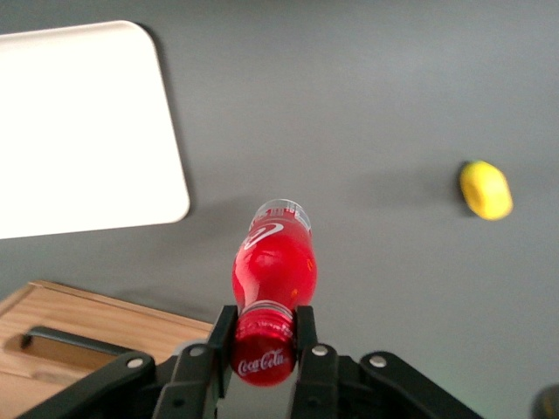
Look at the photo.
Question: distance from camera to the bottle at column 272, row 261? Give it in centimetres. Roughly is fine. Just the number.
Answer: 18

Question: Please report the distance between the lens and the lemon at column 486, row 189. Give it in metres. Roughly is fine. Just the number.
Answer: 0.44

